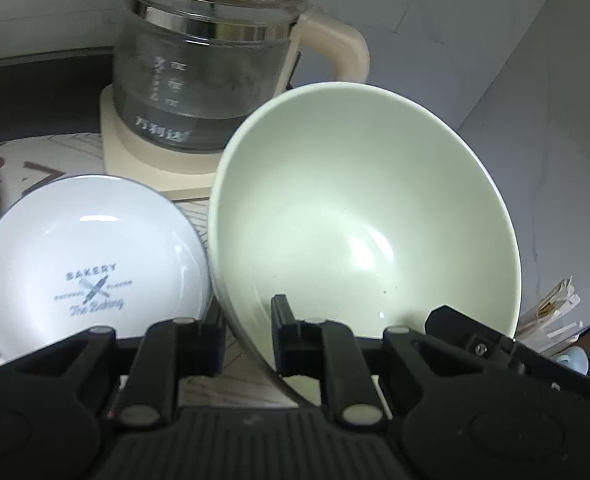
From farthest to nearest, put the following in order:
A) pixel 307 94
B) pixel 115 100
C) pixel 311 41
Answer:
pixel 115 100
pixel 311 41
pixel 307 94

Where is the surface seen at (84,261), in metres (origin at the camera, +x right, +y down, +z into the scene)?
(-0.166, 0.019, 0.271)

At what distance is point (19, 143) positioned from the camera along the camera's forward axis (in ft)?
0.980

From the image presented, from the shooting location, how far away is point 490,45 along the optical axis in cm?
65.8

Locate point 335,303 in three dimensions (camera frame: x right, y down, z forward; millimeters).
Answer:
(21, 32, 193)

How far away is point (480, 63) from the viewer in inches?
27.56

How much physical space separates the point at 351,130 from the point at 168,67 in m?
0.143

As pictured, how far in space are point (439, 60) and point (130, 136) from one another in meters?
0.603

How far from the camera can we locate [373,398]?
67mm

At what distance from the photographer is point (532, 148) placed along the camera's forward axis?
74.3 centimetres

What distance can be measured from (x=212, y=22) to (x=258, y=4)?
3.3cm

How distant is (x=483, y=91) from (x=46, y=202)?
91.6cm

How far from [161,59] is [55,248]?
169mm

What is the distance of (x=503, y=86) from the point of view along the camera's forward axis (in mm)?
761

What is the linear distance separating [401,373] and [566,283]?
0.652 metres

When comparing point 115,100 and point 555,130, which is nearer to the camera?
point 115,100

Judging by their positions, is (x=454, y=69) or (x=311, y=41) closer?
(x=311, y=41)

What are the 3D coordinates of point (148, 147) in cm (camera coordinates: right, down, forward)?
(-12.2, -7.8, 29.7)

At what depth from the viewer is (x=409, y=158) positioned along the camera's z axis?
19.5 centimetres

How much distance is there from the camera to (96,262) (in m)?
0.275

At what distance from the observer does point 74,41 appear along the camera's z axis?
33.6cm

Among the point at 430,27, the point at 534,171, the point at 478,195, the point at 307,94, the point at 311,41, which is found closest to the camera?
the point at 307,94

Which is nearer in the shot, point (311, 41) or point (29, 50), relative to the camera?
point (311, 41)
